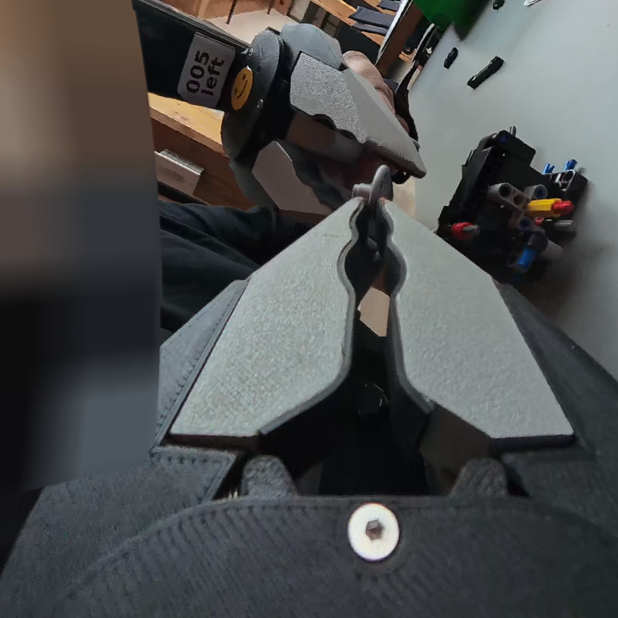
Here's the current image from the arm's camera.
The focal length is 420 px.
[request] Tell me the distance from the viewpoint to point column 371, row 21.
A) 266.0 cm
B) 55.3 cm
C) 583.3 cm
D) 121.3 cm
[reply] A
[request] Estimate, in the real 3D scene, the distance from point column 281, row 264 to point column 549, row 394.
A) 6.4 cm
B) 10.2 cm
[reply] A
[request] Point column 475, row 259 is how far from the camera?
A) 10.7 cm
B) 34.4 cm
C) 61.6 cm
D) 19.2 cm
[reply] D
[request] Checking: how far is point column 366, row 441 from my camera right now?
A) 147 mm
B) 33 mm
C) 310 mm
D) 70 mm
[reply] C
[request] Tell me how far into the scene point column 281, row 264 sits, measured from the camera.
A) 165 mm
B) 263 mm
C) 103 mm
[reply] C
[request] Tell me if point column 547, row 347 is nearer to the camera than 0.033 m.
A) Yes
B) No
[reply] B
